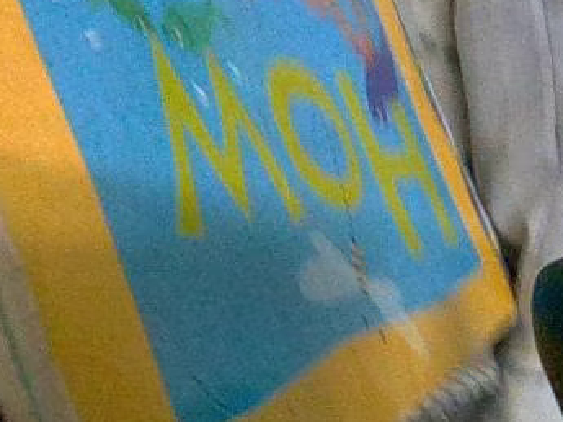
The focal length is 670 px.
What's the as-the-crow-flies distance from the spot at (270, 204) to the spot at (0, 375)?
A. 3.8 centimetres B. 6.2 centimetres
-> B
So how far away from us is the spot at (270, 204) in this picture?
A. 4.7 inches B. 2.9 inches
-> A
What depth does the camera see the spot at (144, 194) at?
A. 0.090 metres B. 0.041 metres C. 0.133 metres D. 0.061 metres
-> A
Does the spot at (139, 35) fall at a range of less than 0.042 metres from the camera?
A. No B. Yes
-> A
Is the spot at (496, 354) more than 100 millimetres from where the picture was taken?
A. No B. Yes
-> B
